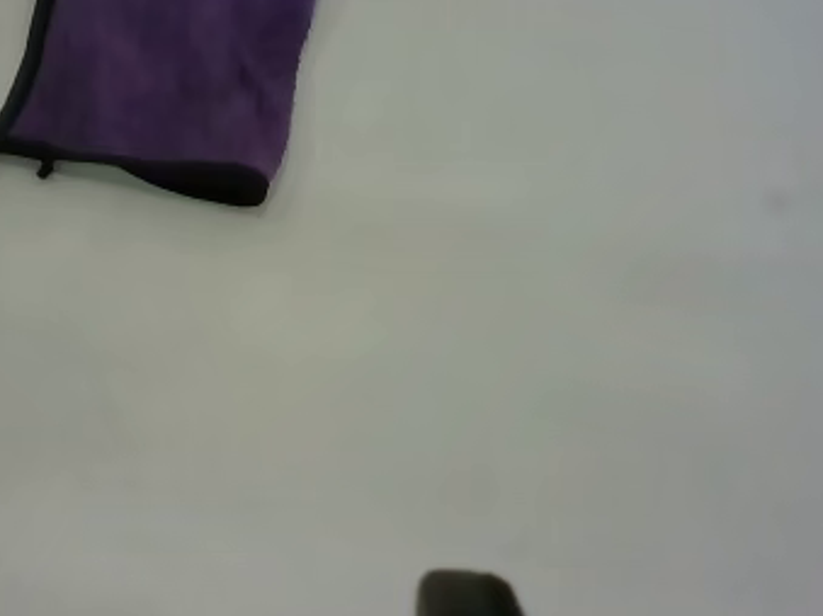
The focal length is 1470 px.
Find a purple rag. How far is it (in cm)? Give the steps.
Pixel: (176, 8)
Edges: (25, 59), (288, 125)
Size in pixels = sqrt((288 - 25)**2 + (125 - 59)**2) = 271 px
Physical size ~ 10.6 cm
Depth = focal length * physical size / size in pixels = 1470 * 10.6 / 271 = 57.5 cm
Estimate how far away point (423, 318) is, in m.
0.530
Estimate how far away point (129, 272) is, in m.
0.536
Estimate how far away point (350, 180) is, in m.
0.560
